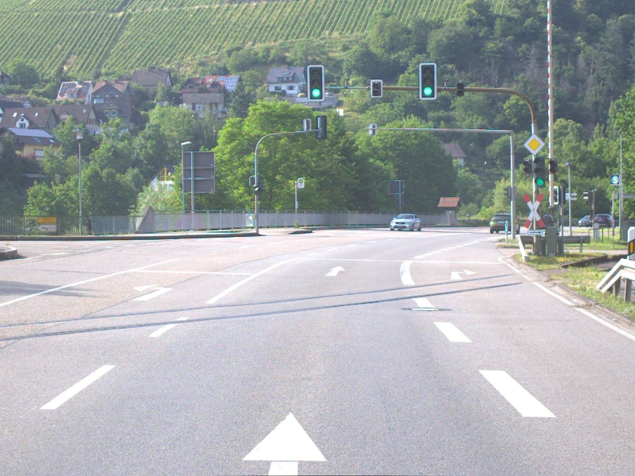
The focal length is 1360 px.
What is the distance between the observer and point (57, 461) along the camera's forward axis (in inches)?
332

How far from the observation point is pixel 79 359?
14.1 m

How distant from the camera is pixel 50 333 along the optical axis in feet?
56.2

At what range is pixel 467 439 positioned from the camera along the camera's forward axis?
9.44 meters

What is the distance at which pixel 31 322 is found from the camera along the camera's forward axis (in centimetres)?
1870

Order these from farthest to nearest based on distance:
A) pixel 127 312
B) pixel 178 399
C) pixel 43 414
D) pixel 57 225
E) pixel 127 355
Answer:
pixel 57 225
pixel 127 312
pixel 127 355
pixel 178 399
pixel 43 414

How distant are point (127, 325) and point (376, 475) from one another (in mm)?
10625

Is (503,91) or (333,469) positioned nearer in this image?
(333,469)

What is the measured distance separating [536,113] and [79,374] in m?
37.6

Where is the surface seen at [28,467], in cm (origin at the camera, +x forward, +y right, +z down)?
(825, -175, 138)

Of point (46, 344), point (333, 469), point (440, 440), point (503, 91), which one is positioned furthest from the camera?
point (503, 91)

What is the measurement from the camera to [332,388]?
12157 mm

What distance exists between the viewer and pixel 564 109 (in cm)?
5057

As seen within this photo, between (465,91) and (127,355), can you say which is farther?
(465,91)

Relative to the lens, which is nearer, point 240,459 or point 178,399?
point 240,459

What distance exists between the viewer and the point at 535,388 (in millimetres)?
12448

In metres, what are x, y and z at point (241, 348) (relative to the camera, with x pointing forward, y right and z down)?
(15.51, -0.86, 1.25)

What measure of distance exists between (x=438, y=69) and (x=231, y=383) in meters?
38.0

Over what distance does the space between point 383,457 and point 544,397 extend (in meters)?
3.38

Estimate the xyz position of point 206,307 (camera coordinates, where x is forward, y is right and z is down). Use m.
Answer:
(22.45, -1.82, 1.14)

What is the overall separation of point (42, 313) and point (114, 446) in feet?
38.4

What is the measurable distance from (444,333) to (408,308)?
5.09 metres

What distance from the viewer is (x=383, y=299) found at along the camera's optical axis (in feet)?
83.7
